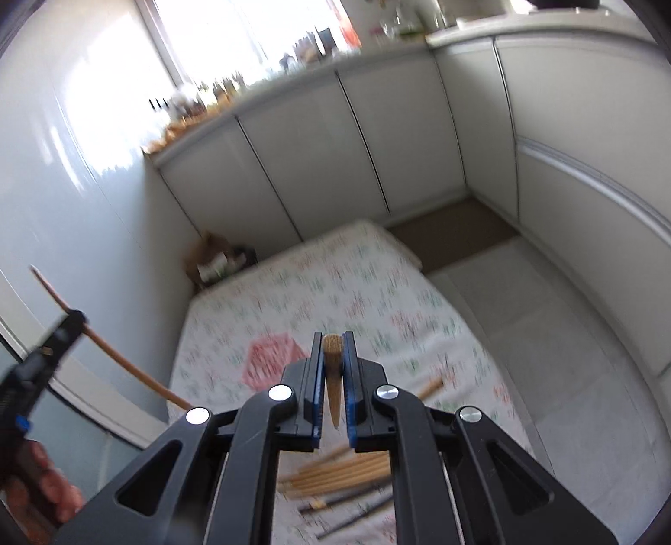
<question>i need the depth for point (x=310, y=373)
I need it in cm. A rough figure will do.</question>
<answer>9</answer>
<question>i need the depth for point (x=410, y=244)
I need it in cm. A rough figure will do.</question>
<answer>108</answer>
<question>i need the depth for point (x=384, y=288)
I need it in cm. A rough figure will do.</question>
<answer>50</answer>
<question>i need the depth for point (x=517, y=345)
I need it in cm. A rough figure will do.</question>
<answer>59</answer>
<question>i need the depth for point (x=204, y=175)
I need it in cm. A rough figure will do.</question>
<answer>92</answer>
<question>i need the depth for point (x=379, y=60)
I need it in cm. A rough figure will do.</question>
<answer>75</answer>
